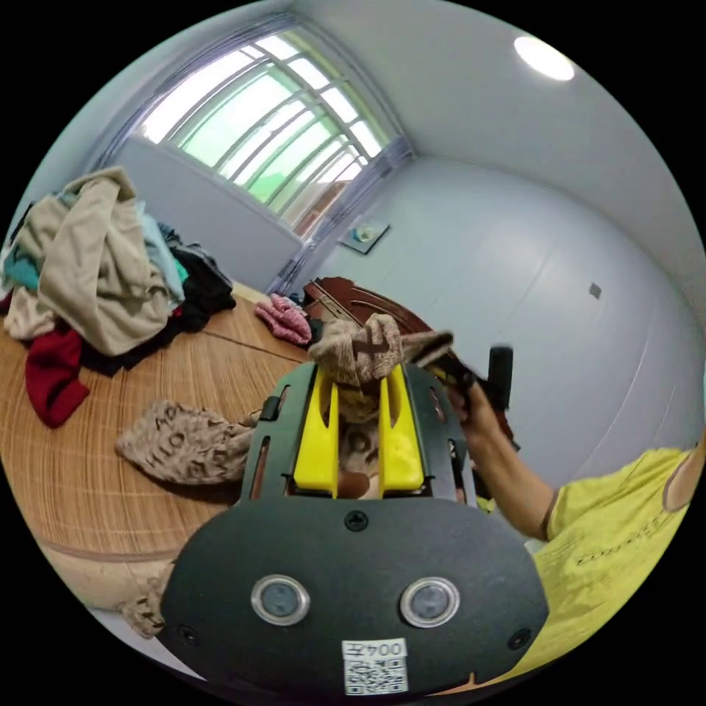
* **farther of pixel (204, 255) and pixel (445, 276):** pixel (445, 276)
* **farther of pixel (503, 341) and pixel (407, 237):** pixel (407, 237)
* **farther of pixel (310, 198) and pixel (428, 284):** pixel (310, 198)
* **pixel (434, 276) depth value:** 1.91 m
